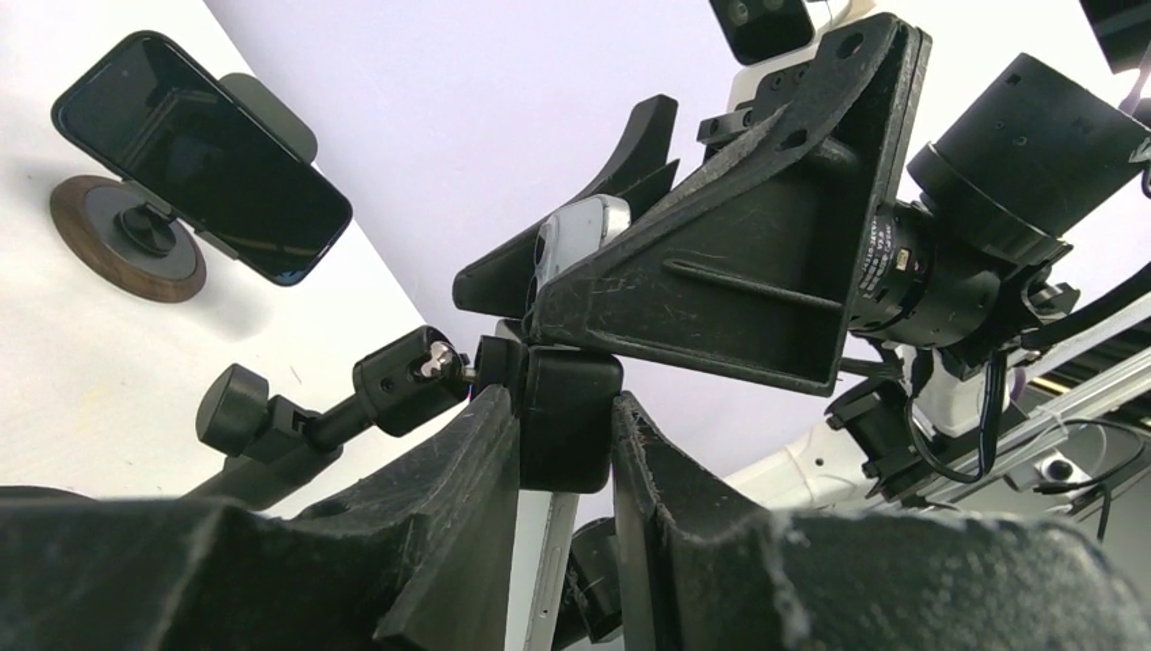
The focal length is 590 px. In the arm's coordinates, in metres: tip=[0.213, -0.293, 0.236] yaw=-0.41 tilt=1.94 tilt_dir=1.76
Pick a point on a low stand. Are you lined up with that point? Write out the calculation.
Low stand: at (121, 233)
Spot straight below the gripper: (564, 397)
Offset right in the picture ≈ -0.187 m
Offset up in the picture ≈ 0.214 m
Picture right, in the arm's axes = (cos(yaw), sin(yaw)) = (cos(-0.41), sin(-0.41)) = (0.917, -0.399)
Picture up, in the arm's axes = (-sin(yaw), cos(yaw)) = (0.399, 0.917)
Move = offset right · picture right + offset up · picture up = -0.187 · (0.917, -0.399) + 0.214 · (0.399, 0.917) = (-0.086, 0.271) m
Goal = tip + move = (0.213, -0.293) + (-0.086, 0.271) = (0.127, -0.022) m
Distance to move = √((-0.086)² + 0.271²) = 0.284 m
Lined up (within 0.02 m)? 0.284 ≥ 0.02, so no
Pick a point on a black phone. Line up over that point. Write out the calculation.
Black phone: at (149, 115)
Spot straight below the gripper: (564, 397)
Offset right in the picture ≈ -0.213 m
Offset up in the picture ≈ 0.187 m
Picture right, in the arm's axes = (cos(yaw), sin(yaw)) = (cos(-0.41), sin(-0.41)) = (0.917, -0.399)
Picture up, in the arm's axes = (-sin(yaw), cos(yaw)) = (0.399, 0.917)
Move = offset right · picture right + offset up · picture up = -0.213 · (0.917, -0.399) + 0.187 · (0.399, 0.917) = (-0.121, 0.256) m
Goal = tip + move = (0.213, -0.293) + (-0.121, 0.256) = (0.092, -0.037) m
Distance to move = √((-0.121)² + 0.256²) = 0.283 m
Already lined up (within 0.02 m)? 0.283 ≥ 0.02, so no
